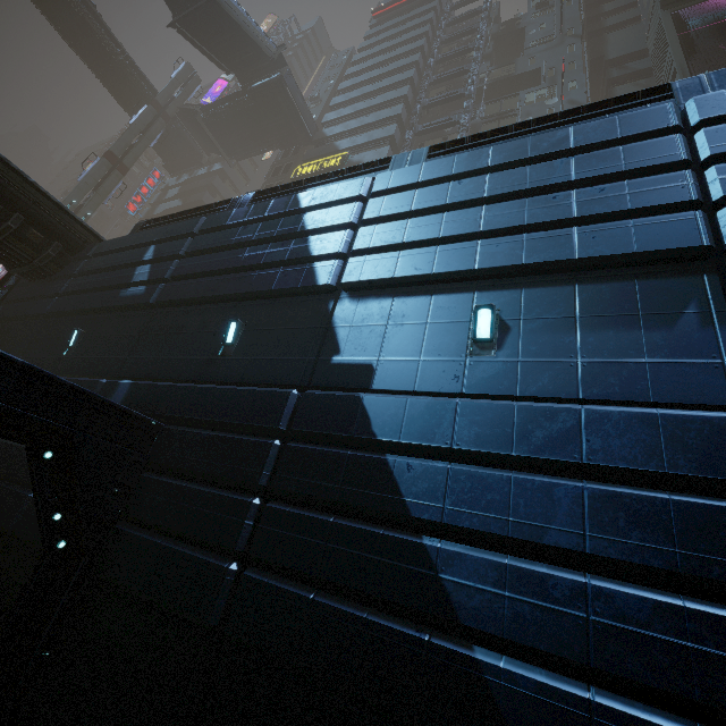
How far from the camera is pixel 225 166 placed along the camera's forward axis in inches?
1816

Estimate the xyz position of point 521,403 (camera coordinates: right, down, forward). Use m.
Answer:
(2.11, 0.54, 4.84)

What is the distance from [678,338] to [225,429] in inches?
285

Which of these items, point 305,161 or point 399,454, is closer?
point 399,454

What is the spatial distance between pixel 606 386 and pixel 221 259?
9.25m

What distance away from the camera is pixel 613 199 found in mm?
5879

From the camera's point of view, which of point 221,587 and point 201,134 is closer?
point 221,587

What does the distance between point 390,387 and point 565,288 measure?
3.12 metres

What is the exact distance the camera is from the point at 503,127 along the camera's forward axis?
872cm

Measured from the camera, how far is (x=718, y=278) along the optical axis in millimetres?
4832

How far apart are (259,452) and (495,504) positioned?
3748mm

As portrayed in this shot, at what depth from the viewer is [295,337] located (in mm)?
7469

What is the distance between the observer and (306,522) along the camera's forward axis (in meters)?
5.12

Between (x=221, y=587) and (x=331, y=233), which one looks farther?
(x=331, y=233)

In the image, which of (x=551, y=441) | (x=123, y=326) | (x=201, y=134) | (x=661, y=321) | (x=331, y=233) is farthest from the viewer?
(x=201, y=134)

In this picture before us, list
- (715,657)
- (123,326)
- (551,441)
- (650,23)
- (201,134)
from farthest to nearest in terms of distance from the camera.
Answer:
1. (201,134)
2. (650,23)
3. (123,326)
4. (551,441)
5. (715,657)

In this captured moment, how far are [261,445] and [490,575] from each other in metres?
3.90

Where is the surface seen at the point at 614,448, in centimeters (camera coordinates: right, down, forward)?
(286, 98, 413)

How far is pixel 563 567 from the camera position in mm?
3943

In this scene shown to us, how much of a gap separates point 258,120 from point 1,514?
3943cm

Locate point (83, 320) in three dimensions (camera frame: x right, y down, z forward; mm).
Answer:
(-9123, -1388, 11844)

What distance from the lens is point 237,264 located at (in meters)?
9.41

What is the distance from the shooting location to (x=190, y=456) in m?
6.63
